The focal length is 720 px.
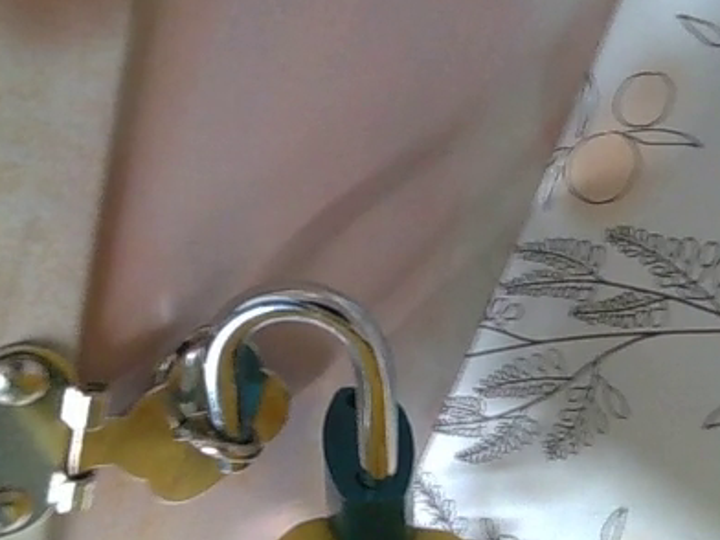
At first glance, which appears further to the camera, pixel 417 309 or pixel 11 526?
pixel 417 309

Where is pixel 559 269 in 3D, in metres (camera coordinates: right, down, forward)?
(0.031, 0.000, 0.112)

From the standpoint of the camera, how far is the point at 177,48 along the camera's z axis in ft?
0.253

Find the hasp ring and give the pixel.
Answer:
(204,408)

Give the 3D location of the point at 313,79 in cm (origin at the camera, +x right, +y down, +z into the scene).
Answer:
(-0.5, -2.2, 8.5)

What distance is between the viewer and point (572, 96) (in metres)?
0.108

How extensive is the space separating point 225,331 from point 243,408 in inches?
0.55

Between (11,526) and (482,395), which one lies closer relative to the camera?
(11,526)

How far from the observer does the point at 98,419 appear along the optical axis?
8.6cm

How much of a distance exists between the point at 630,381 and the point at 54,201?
80mm

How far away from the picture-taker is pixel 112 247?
0.268ft

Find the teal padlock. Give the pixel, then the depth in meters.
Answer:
(368,472), 0.084 meters

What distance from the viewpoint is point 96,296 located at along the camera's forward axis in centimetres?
8.3

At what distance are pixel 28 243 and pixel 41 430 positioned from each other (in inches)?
0.92

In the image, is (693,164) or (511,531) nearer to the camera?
(693,164)

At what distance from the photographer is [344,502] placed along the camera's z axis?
0.081 m

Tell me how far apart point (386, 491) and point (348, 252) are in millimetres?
32

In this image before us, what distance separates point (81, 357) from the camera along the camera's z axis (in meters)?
0.085

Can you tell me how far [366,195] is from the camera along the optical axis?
0.310ft
